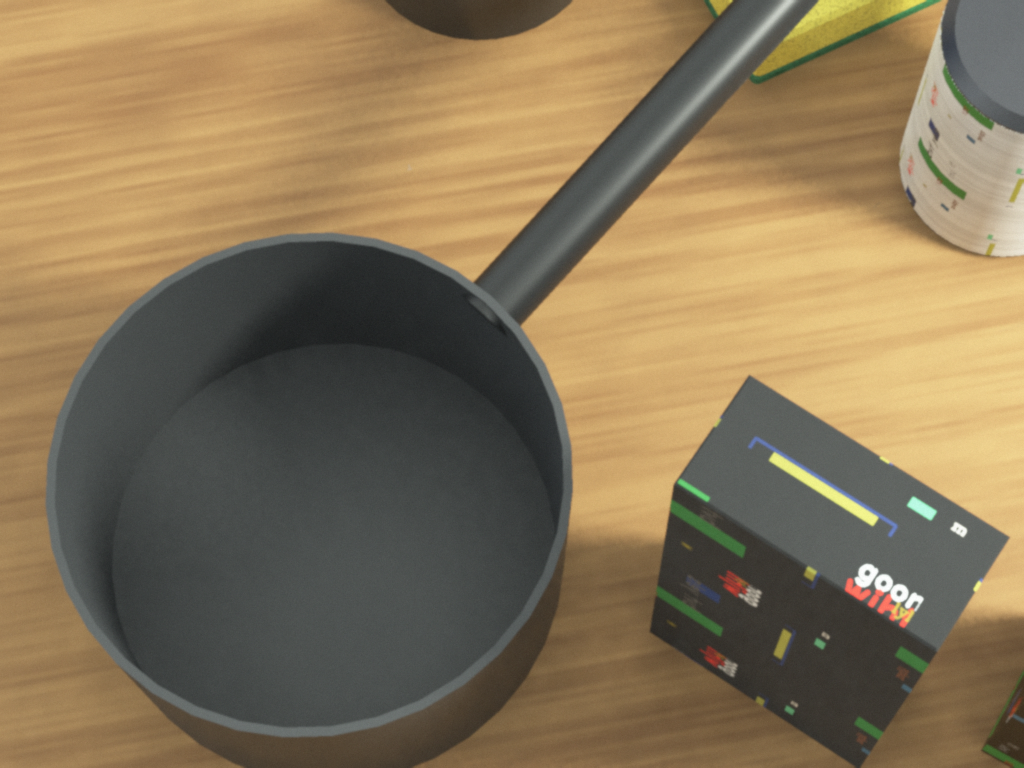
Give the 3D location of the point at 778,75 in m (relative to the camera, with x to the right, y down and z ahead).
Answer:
(0.103, -0.119, 0.915)

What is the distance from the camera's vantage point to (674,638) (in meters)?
0.83

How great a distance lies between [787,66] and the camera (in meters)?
0.91

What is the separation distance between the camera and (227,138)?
0.91 metres

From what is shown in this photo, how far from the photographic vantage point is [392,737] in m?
0.76

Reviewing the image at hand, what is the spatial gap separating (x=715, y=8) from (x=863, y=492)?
300mm

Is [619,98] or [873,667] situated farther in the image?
[619,98]

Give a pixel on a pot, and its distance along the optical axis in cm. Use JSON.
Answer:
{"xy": [349, 465], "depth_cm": 86.1}

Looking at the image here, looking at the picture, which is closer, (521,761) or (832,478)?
(832,478)

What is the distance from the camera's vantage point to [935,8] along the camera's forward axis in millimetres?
924

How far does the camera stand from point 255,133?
91.0 centimetres

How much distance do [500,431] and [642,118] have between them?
0.451 feet

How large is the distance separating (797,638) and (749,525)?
0.08 metres

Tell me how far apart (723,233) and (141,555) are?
0.25 metres

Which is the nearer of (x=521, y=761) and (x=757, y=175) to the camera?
(x=521, y=761)

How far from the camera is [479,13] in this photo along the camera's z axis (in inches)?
35.51

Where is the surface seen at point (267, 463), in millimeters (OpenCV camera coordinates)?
(-89, 29, 862)

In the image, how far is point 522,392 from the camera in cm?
81.8
